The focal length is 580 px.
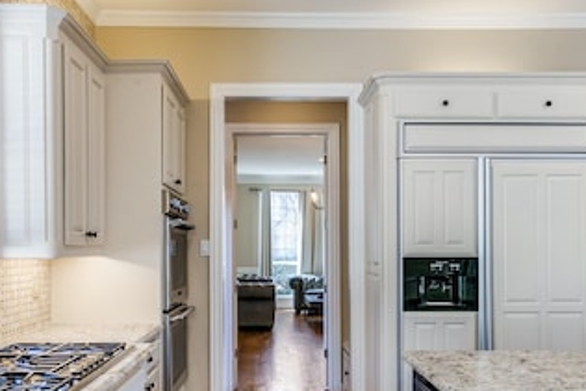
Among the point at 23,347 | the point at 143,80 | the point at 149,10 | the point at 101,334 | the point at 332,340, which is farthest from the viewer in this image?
the point at 332,340

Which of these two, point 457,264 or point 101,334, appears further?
point 457,264

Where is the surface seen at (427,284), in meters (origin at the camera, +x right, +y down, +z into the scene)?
(0.79, 0.53, 3.38)

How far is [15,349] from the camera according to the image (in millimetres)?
2151

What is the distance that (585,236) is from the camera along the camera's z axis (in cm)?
346

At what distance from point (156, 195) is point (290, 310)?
8915 millimetres

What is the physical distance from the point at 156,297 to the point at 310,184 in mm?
9384

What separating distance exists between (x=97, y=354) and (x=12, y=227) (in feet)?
2.19

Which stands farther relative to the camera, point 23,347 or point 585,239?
point 585,239

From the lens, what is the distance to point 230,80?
395 cm

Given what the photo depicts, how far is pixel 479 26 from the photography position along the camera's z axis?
159 inches

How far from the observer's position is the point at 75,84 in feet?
8.62

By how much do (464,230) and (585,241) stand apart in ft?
2.39

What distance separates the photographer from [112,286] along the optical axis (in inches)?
120

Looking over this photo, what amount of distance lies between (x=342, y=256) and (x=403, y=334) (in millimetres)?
1627

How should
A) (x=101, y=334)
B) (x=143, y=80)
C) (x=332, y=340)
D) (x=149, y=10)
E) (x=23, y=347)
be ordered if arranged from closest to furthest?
(x=23, y=347), (x=101, y=334), (x=143, y=80), (x=149, y=10), (x=332, y=340)

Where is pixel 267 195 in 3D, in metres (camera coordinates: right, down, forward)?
(-0.53, 0.02, 12.14)

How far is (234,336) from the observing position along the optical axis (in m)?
5.29

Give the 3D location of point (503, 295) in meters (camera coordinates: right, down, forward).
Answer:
(1.25, 0.60, 3.42)

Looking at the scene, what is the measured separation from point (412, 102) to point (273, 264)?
9.08 meters

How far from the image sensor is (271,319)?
8.79m

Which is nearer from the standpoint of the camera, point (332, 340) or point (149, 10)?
point (149, 10)

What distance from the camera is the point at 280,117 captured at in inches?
192
